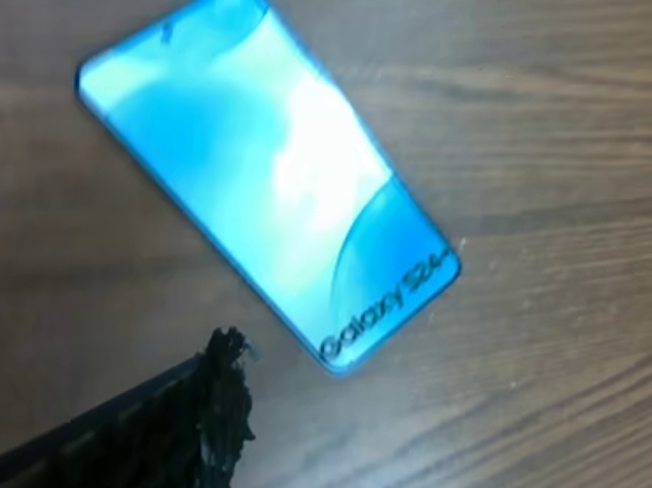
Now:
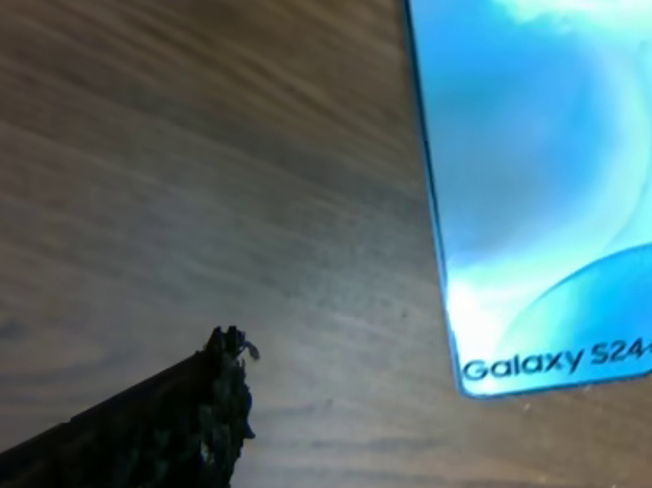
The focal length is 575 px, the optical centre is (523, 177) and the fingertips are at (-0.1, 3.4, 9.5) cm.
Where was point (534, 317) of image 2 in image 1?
[343, 282]
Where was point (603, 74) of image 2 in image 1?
[264, 96]
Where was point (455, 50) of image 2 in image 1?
[158, 132]
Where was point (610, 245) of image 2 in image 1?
[358, 201]
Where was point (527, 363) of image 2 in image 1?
[365, 318]
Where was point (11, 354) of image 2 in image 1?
out of view
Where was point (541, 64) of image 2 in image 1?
[220, 111]
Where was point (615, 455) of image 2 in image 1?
[492, 358]
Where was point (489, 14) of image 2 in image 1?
[167, 99]
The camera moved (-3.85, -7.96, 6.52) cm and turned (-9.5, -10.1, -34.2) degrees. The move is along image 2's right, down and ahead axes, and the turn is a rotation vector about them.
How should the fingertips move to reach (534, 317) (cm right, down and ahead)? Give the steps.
In image 1: (343, 282)
Lens distortion: small
Corrected for the turn = (343, 282) rotated by (9.5, 10.1, 34.2) degrees = (445, 104)
Shift in y = 104 - 317 = -213 px
Pixels from centre = 104 - 177 = -73 px
Depth = (focal length × move down - pixels from centre × move ahead) / shift = (575 × (-7.96) - (-73) × 6.52) / (-213) = (-4577 - (-475.96)) / (-213) = -4101.04 / (-213) = 19.3 cm
Right of the camera = (x - centre x) × depth / focal length = (534 - 523) × 19.3 / 575 = 0.4 cm
Down from the camera = (y - centre y) × depth / focal length = (317 - 177) × 19.3 / 575 = 4.7 cm
From the fingertips = (right, down, depth) - fingertips = (0.4, 4.7, 19.3) - (-0.1, 3.4, 9.5) = (0.5, 1.3, 9.8) cm
If I closed now, would that point be between the fingertips? no
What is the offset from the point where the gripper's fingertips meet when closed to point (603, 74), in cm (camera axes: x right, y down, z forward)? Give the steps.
In image 1: (264, 96)
Lens distortion: small
Corrected for the turn = (264, 96) rotated by (9.5, 10.1, 34.2) degrees = (478, -98)
Shift in y = -98 - 74 = -172 px
Pixels from centre = -98 - 177 = -275 px
Depth = (focal length × move down - pixels from centre × move ahead) / shift = (575 × (-7.96) - (-275) × 6.52) / (-172) = (-4577 - (-1793)) / (-172) = -2784 / (-172) = 16.2 cm
Right of the camera = (x - centre x) × depth / focal length = (603 - 523) × 16.2 / 575 = 2.3 cm
Down from the camera = (y - centre y) × depth / focal length = (74 - 177) × 16.2 / 575 = -2.9 cm
From the fingertips = (right, down, depth) - fingertips = (2.3, -2.9, 16.2) - (-0.1, 3.4, 9.5) = (2.4, -6.3, 6.7) cm
If I closed now, would that point be between the fingertips? no
